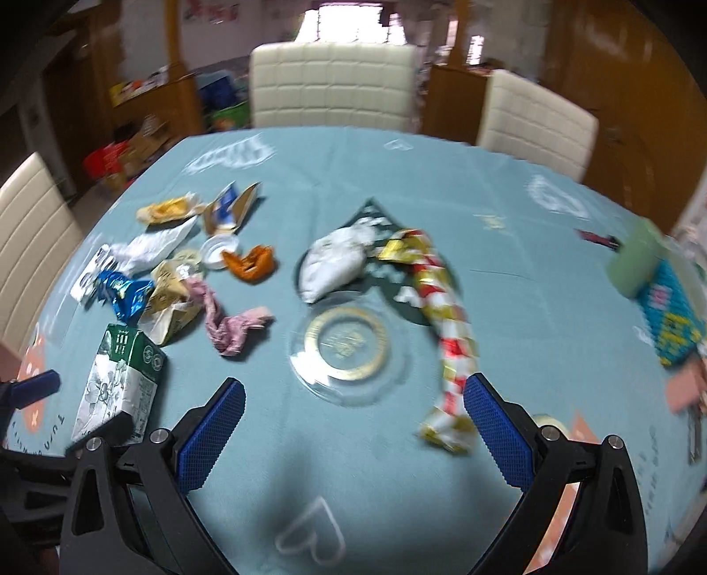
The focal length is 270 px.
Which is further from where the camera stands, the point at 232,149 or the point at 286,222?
the point at 232,149

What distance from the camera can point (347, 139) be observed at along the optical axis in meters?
0.427

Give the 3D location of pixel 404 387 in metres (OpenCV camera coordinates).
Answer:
(0.036, 0.061, 0.183)

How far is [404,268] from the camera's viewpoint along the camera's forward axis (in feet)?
0.811

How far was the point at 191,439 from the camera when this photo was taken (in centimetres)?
6.6

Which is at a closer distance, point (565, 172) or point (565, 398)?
point (565, 398)

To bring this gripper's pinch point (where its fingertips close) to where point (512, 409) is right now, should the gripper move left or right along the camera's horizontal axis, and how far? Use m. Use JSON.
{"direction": "right", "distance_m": 0.055}

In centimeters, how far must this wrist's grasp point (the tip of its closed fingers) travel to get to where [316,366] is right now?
6.6

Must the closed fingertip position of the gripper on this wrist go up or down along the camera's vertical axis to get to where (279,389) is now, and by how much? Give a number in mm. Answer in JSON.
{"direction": "down", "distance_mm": 25}

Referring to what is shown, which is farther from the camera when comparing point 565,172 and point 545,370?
point 565,172

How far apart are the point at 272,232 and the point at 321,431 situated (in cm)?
20.0

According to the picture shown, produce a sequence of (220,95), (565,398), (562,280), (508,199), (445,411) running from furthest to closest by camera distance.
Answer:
(220,95), (508,199), (562,280), (565,398), (445,411)

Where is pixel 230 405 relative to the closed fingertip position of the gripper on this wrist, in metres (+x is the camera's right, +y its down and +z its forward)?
(-0.050, 0.005, -0.035)

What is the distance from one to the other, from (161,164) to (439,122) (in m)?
1.748

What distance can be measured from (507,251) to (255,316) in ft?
0.893

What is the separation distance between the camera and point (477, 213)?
1.024 ft

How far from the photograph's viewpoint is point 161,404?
0.158m

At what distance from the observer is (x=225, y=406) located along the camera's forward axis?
9.0cm

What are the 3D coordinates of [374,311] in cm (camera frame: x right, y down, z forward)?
(1.7, 0.9, 21.8)

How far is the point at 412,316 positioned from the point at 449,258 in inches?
3.27

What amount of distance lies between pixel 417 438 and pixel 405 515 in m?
0.055

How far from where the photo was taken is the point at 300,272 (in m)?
0.237

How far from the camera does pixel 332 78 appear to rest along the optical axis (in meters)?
0.475

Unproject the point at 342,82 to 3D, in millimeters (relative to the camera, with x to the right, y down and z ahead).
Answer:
(-25, -507, 484)

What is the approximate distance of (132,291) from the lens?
185 millimetres

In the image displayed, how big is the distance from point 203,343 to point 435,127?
6.350 ft

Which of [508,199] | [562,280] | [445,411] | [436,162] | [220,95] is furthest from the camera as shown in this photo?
[220,95]
